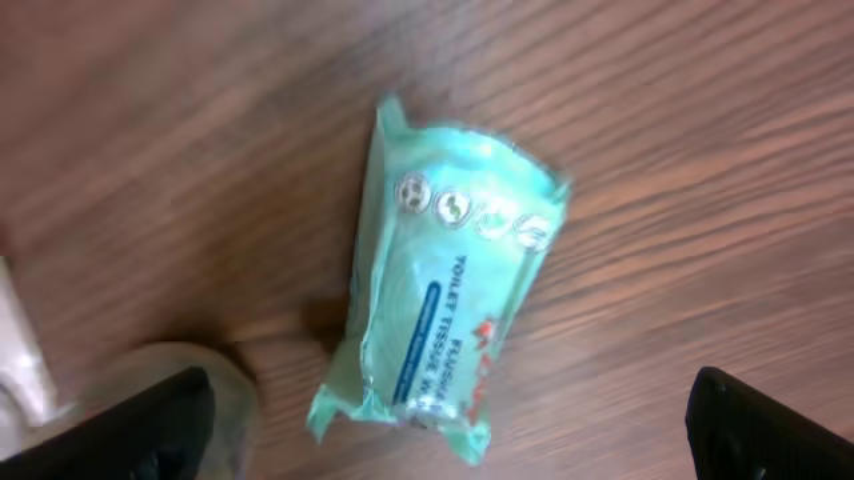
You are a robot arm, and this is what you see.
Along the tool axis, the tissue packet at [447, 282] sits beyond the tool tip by 5 centimetres.
